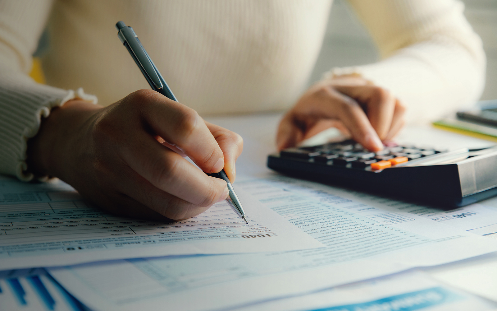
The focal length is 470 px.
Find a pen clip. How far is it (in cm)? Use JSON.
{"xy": [139, 54], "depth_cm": 25.9}
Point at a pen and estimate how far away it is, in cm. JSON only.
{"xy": [166, 91], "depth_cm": 25.6}
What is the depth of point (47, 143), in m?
0.278
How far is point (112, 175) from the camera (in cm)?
22.9
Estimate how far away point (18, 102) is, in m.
0.299
